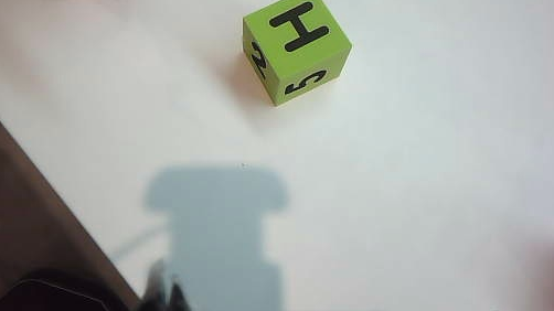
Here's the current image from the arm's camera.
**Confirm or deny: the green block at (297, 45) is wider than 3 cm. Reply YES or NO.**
YES.

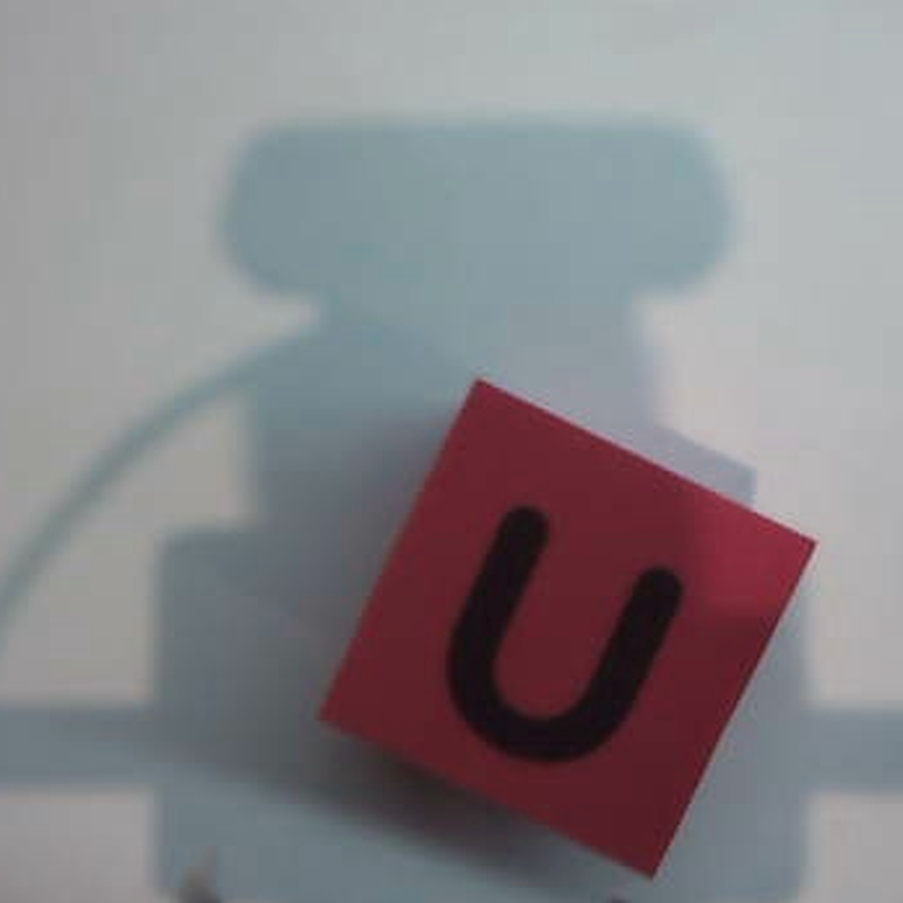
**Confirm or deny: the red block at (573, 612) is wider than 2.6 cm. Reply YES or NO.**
YES.

